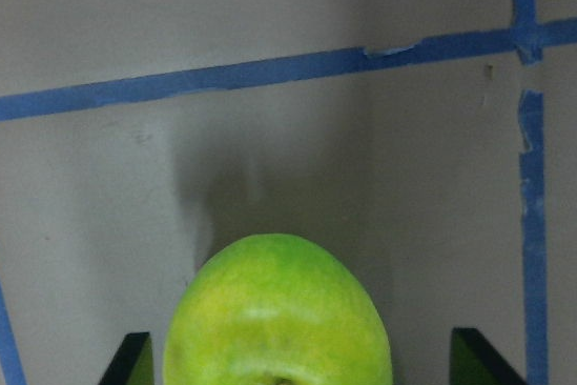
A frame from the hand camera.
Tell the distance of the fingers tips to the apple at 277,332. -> 0.024 m
